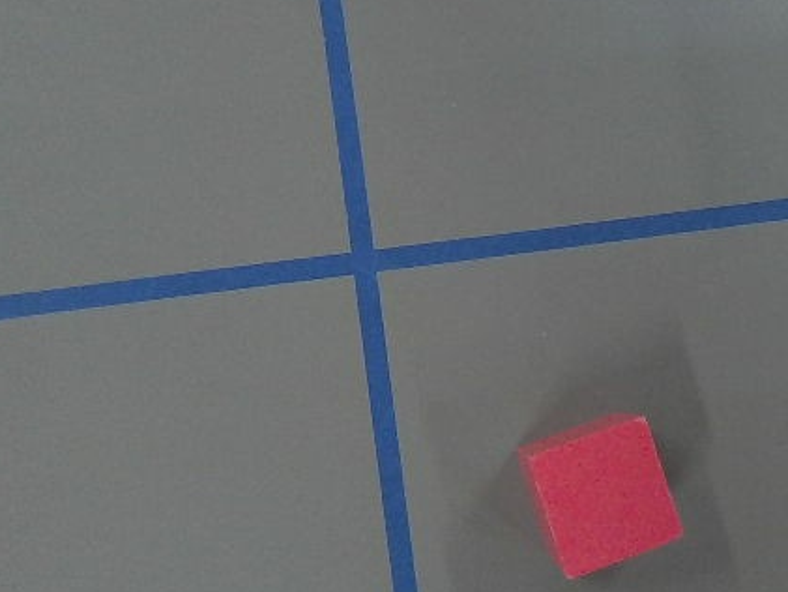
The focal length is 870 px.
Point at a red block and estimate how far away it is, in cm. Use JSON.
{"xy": [596, 474], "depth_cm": 33.8}
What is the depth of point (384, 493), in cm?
37.6
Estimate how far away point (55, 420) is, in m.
0.364
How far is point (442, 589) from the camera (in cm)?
37.5
